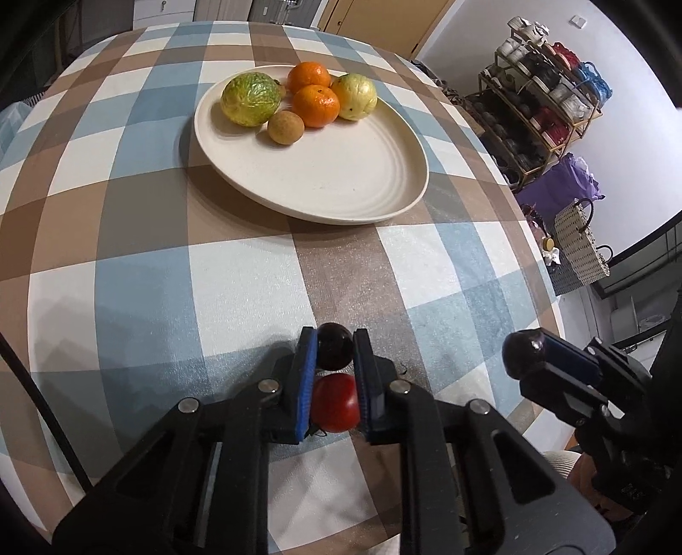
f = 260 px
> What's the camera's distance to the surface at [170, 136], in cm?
Roughly 18.2 cm from the viewpoint.
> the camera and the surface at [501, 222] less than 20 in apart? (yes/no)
Yes
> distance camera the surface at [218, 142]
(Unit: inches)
The camera is 7.4 in from the surface at [218, 142].
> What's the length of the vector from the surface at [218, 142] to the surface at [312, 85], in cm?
roughly 10.9 cm
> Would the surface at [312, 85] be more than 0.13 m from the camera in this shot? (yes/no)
Yes
